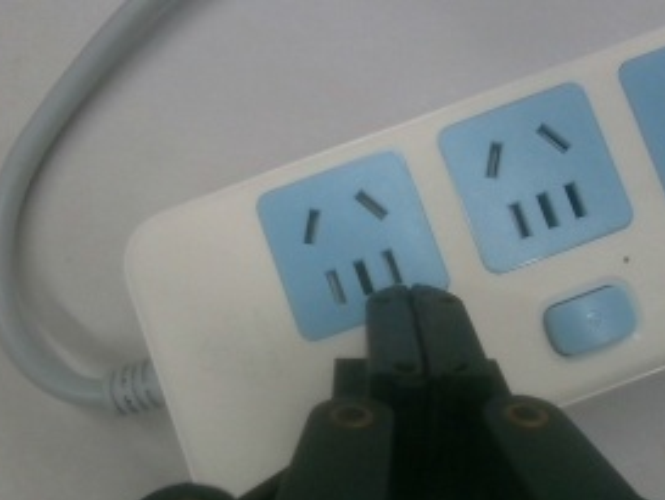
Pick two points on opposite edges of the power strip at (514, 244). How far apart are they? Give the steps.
True size ≈ 6.9 cm
Opposite edges: (463, 101), (571, 401)
Apparent size = √((571 − 463)² + (401 − 101)²) = 319 px
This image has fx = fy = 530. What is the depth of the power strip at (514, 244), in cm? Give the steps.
Depth = focal length × true size / apparent size = 530 × 6.9 / 319 = 11.5 cm
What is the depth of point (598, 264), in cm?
11.3
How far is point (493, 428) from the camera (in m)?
0.069
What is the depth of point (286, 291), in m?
0.115
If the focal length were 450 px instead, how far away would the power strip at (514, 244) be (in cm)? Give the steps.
Depth = focal length × true size / apparent size = 450 × 6.9 / 319 = 9.7 cm
